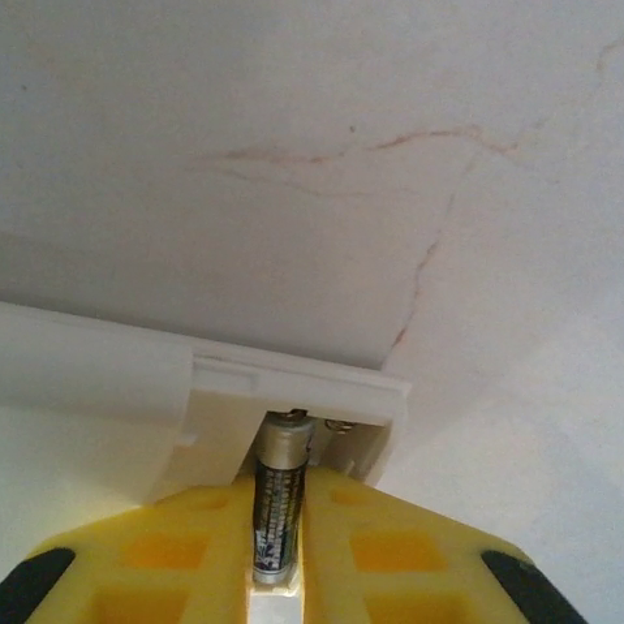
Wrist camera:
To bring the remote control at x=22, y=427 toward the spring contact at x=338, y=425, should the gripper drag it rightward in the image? yes
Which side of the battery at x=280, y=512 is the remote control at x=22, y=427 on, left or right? left
